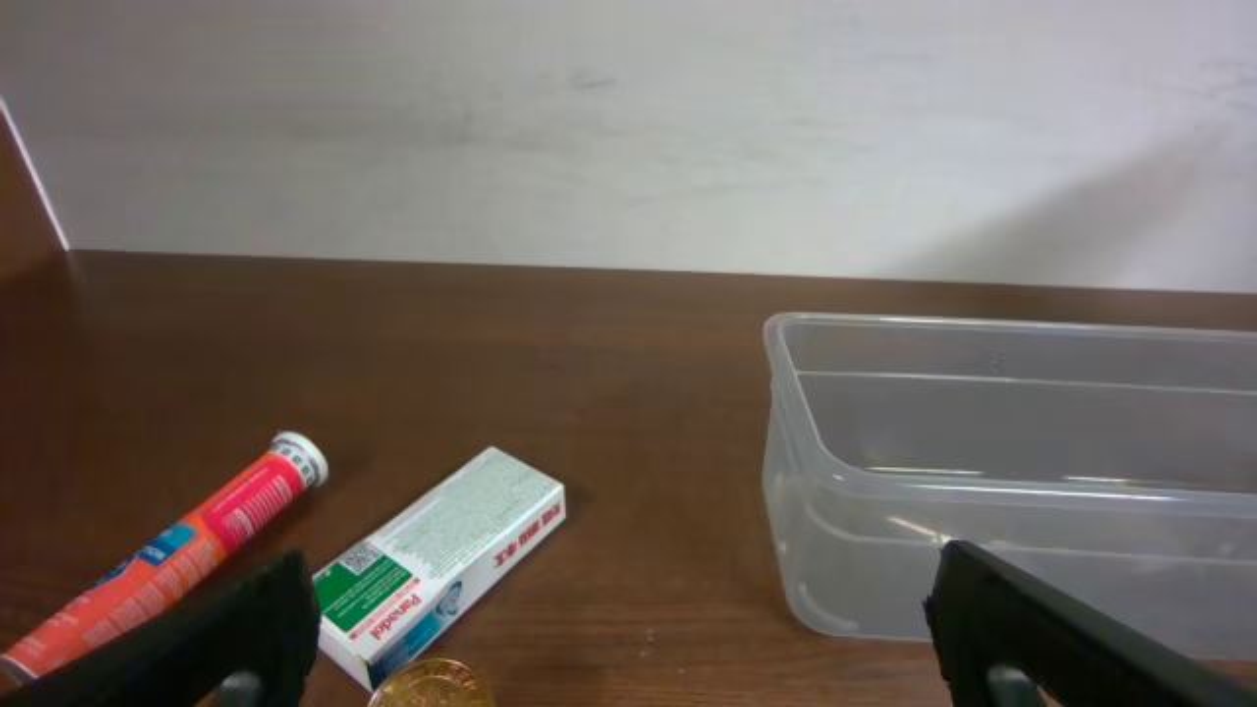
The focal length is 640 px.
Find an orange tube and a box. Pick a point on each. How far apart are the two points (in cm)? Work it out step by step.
Orange tube: at (171, 562), depth ≈ 27.6 cm
Box: at (403, 582), depth ≈ 26.7 cm
Offset in the image plane ≈ 10.5 cm
Depth offset = 27.6 - 26.7 = 0.9 cm
Distance = sqrt(offset in the image plane^2 + depth offset^2) = sqrt(10.5^2 + 0.9^2) = 10.5 cm
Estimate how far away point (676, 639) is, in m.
0.280
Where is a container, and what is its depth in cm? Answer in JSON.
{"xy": [1045, 440], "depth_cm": 36.5}
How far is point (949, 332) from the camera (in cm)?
33.3
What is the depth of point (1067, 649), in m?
0.067
